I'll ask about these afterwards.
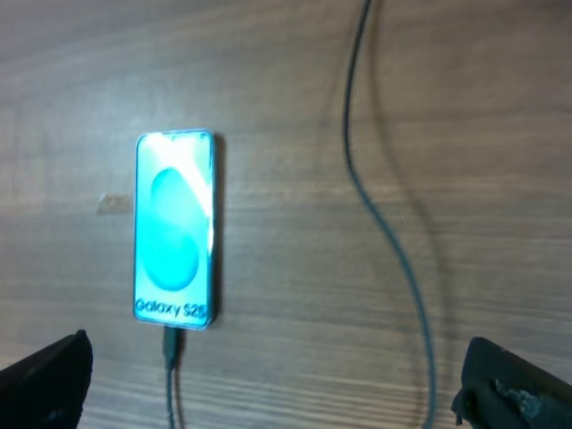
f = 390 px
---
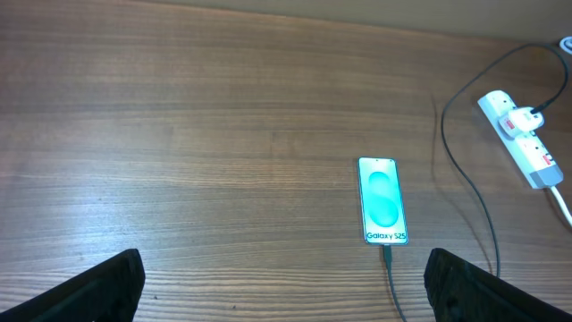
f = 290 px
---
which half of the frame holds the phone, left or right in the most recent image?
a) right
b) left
a
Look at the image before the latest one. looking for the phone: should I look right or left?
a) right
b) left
b
